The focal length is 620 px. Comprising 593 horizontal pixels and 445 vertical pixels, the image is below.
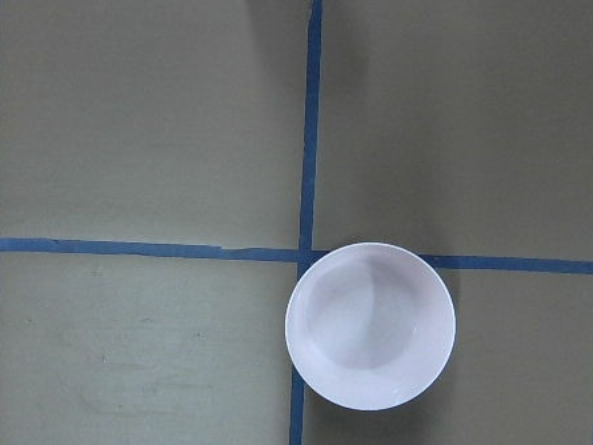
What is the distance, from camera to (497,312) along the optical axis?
47.7cm

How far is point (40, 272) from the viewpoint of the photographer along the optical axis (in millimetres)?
467

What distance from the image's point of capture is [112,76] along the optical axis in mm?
463

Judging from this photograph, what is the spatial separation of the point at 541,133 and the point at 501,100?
4.0 cm

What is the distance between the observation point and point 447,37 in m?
0.468

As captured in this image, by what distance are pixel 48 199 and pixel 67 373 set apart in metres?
0.135

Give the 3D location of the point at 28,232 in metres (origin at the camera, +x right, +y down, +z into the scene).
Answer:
(-0.203, 0.008, 0.466)

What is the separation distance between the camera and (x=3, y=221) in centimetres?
46.5

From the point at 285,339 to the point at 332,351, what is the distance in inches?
1.46

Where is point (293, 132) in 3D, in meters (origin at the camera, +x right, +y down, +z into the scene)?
(-0.002, -0.068, 0.468)

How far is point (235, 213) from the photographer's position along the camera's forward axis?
46.9 centimetres

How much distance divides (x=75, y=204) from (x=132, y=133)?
6.9 cm

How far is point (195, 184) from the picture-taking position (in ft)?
1.535

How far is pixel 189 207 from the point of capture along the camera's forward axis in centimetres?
46.8

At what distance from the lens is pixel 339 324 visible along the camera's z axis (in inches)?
18.60

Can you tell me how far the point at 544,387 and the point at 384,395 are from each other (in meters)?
0.134

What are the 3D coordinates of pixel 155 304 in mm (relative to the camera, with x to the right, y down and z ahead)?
(-108, 63, 470)

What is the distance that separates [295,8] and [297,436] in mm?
326
